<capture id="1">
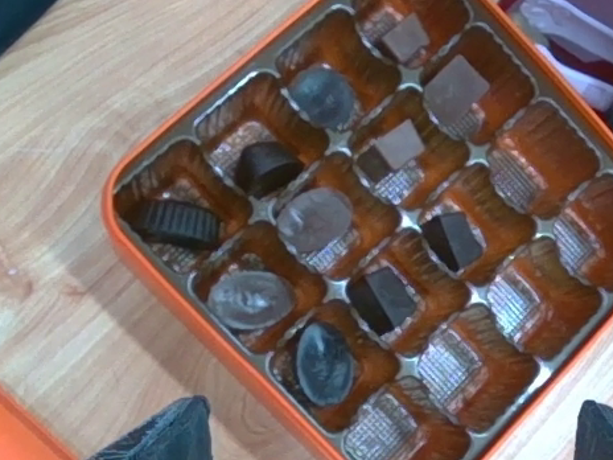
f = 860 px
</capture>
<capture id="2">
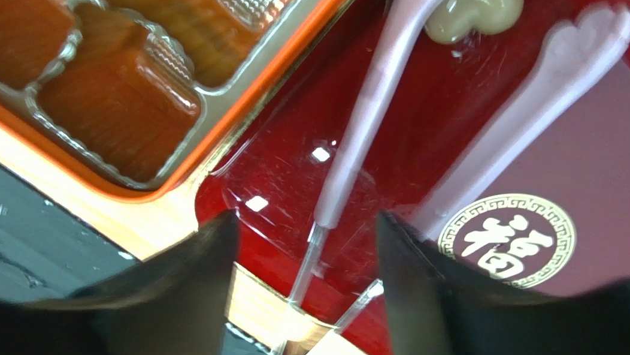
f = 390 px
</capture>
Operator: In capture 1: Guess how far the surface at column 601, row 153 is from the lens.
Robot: 37.2 cm
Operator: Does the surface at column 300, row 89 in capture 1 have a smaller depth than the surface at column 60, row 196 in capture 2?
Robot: No
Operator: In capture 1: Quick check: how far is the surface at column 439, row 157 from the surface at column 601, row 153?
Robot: 7.2 cm
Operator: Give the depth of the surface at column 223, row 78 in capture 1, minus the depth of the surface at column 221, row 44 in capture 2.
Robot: 22.6 cm
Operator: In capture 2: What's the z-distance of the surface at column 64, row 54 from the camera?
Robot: 11.0 cm
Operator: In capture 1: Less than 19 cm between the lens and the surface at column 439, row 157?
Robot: No
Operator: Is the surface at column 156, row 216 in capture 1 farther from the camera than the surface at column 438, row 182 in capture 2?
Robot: Yes
